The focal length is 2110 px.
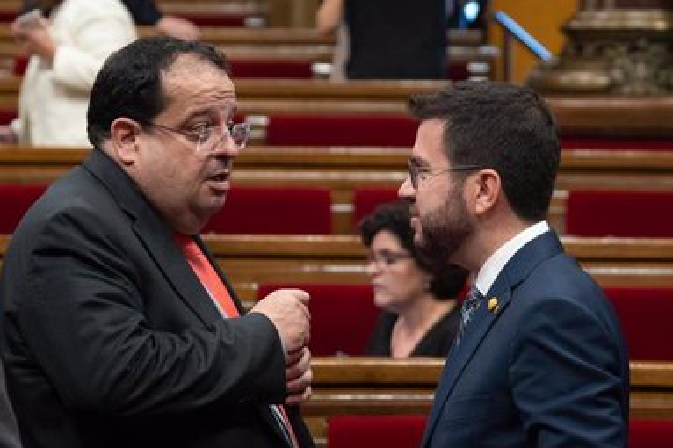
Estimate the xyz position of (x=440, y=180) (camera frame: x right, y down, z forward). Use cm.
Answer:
(12, -5, 254)

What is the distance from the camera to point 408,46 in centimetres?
742

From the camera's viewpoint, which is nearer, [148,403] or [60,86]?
[148,403]

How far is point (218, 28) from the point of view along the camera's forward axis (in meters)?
9.43

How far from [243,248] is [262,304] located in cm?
217

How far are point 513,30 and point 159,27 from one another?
387 centimetres

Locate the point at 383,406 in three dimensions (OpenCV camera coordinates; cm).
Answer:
(8, 32, 368)

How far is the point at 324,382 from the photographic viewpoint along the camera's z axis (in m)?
3.70

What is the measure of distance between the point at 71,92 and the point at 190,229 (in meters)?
2.82

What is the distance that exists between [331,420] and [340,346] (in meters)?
1.12

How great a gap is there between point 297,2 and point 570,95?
17.2ft

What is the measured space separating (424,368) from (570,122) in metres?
3.23

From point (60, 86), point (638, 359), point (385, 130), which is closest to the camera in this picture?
point (638, 359)

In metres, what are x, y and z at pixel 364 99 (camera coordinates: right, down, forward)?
(0.09, -0.42, 7.13)

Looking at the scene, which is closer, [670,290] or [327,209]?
[670,290]

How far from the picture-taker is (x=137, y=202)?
2.68m

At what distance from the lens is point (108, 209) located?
264cm

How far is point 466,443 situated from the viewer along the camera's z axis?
95.3 inches

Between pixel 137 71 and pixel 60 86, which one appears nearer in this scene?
pixel 137 71

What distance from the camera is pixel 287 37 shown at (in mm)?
9208

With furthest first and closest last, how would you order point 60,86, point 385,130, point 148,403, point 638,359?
point 385,130, point 60,86, point 638,359, point 148,403

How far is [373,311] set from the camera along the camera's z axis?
4.74 m

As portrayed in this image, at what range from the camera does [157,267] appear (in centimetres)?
265
